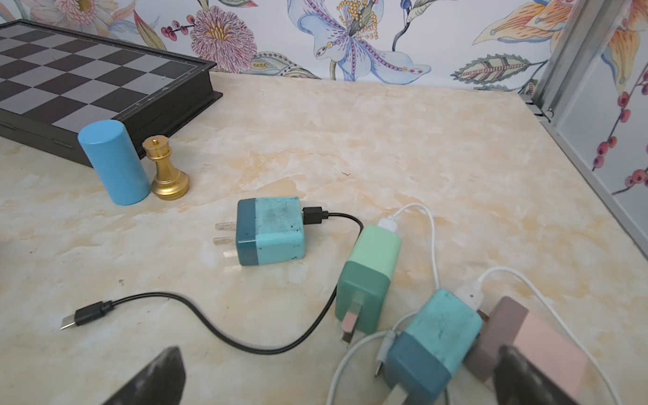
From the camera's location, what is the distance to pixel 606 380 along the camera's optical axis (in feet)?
0.562

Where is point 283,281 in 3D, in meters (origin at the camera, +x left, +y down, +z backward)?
(0.027, 0.049, -0.217)

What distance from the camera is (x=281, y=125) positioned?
35.1cm

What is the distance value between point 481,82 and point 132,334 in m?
0.492

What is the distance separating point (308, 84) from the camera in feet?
1.377

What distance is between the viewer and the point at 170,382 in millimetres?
90

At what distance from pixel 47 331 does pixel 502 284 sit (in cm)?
28.8

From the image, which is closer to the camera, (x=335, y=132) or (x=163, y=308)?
(x=163, y=308)

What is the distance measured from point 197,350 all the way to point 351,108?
28.7cm

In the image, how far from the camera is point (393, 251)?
187 mm

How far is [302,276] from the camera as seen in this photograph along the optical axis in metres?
0.220

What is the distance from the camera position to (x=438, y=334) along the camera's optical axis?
148 mm

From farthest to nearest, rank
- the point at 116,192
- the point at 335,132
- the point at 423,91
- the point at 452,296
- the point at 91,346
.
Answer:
the point at 423,91 → the point at 335,132 → the point at 116,192 → the point at 91,346 → the point at 452,296

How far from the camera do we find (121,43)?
396mm

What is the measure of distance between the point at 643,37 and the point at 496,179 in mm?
238

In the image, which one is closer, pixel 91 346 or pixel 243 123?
pixel 91 346

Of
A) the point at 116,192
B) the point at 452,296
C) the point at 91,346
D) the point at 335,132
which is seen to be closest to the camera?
the point at 452,296

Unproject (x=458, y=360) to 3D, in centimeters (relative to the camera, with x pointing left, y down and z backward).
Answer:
(-6.1, 6.6, -14.2)

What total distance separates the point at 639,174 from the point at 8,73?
0.671 metres

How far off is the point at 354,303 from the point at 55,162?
300 millimetres

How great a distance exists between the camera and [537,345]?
16.1 cm

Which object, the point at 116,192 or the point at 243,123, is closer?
the point at 116,192

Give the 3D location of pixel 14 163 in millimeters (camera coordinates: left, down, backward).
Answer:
(280, -33, -296)
